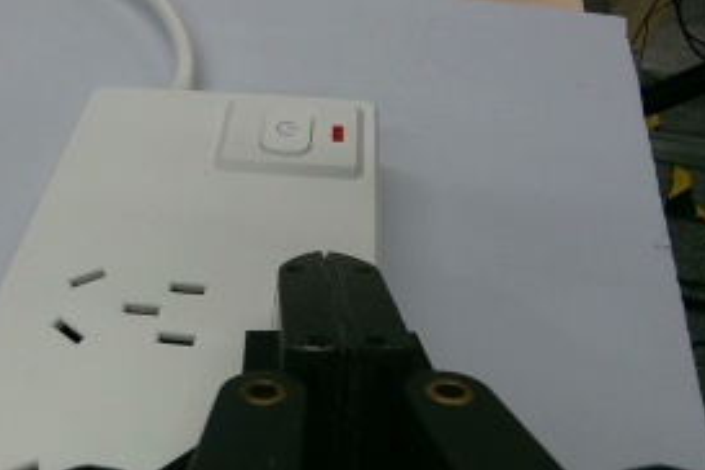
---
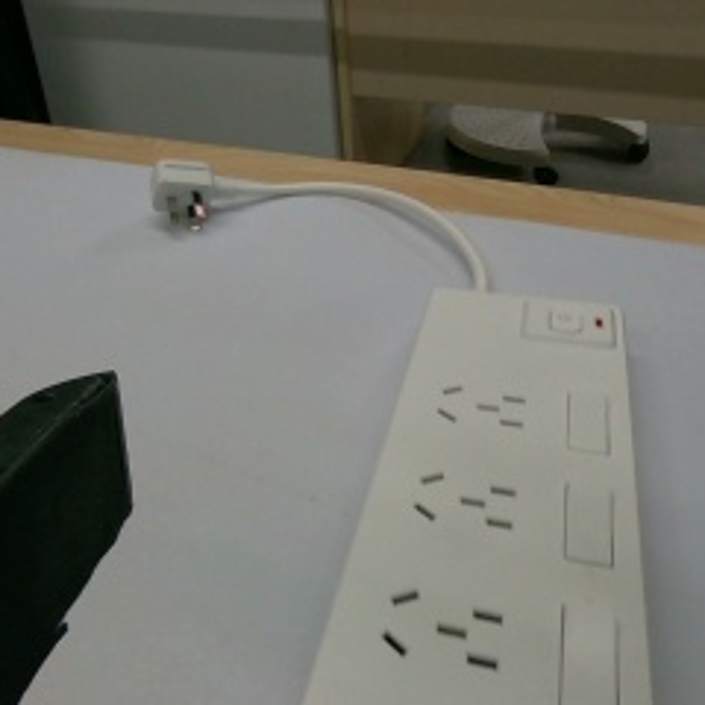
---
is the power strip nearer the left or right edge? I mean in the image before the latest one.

left

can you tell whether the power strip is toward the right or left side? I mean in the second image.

right

